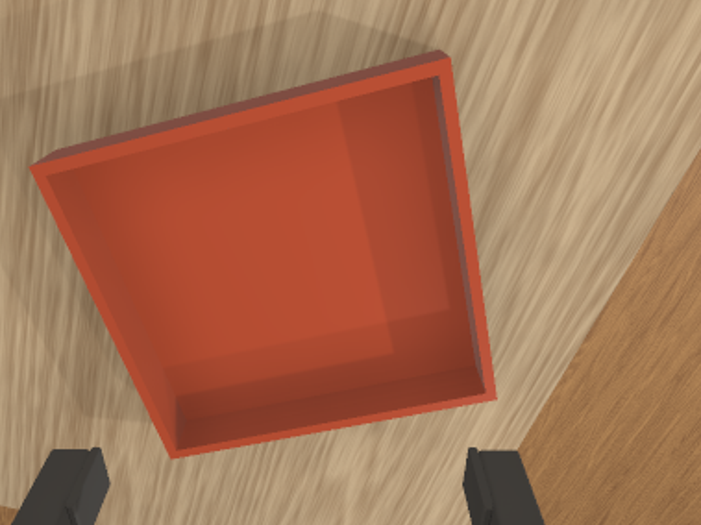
How far is it from the tray located at (285, 257) over to the spot at pixel (104, 446)?
a: 260 mm
b: 81 mm
c: 119 mm
d: 176 mm
d
How far is it from the spot at pixel (78, 156) over to the spot at pixel (441, 451)?
a: 570 mm
b: 263 mm
b
How far is it from the spot at pixel (581, 422) over to the spot at pixel (444, 387)?
a: 1286 mm
b: 2557 mm
a
How far is it from the spot at pixel (50, 183) over to the spot at pixel (520, 41)?
a: 216 mm
b: 475 mm
a
Tell me: the spot at pixel (50, 183) or the tray located at (285, 257), which is nearer the camera?
a: the tray located at (285, 257)
b: the spot at pixel (50, 183)
b
Please tell me the depth of the spot at pixel (78, 156) as seen from the camera.
a: 153 mm
b: 269 mm
b
Check: the spot at pixel (444, 387) nearer than 100 mm to camera?
a: Yes
b: No
b
